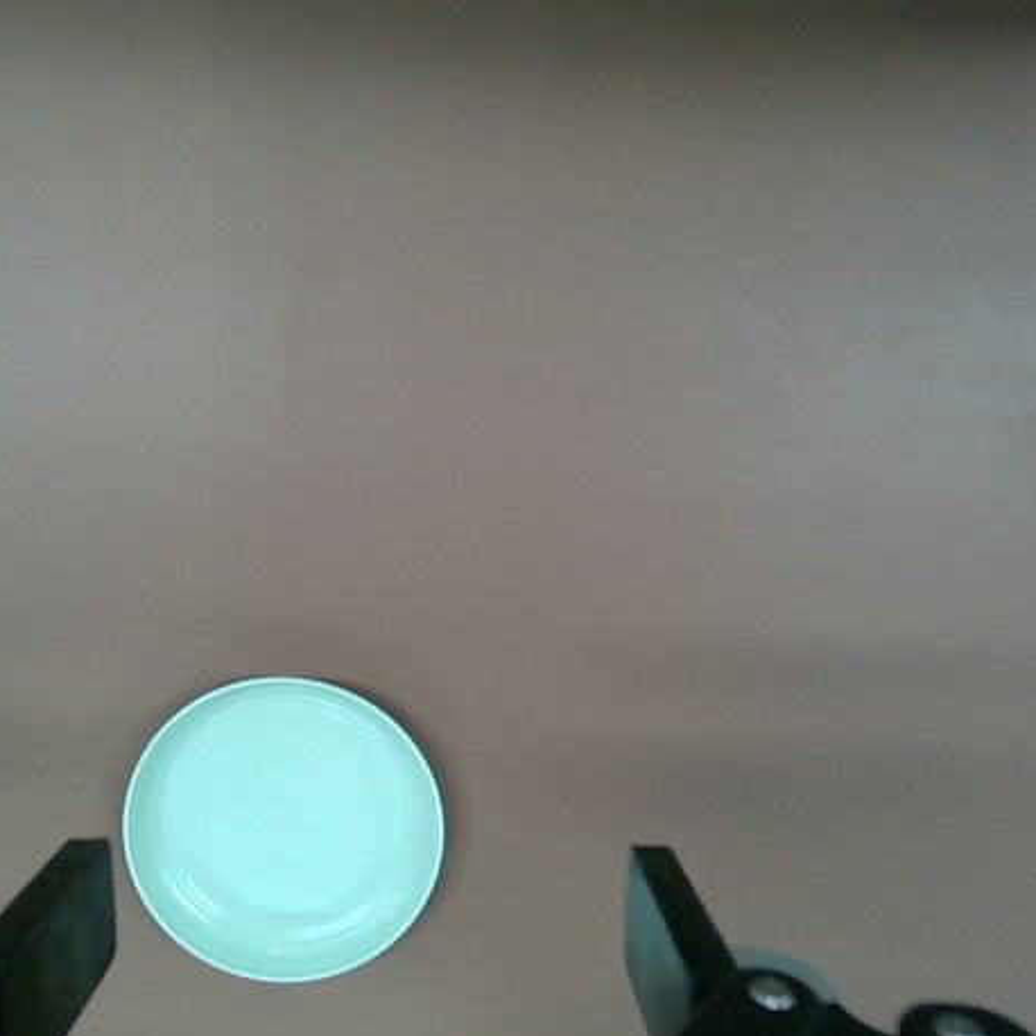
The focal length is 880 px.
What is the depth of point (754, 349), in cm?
52.8
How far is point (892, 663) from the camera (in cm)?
54.7
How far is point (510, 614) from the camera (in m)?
0.547
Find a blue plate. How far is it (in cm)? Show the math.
Location: (281, 813)
Edge pixels: (123, 830), (442, 830)
Size in the image = 442 - 123 = 319 px
Physical size ~ 19.8 cm
Distance = focal length * physical size / size in the image = 880 * 19.8 / 319 = 54.6 cm
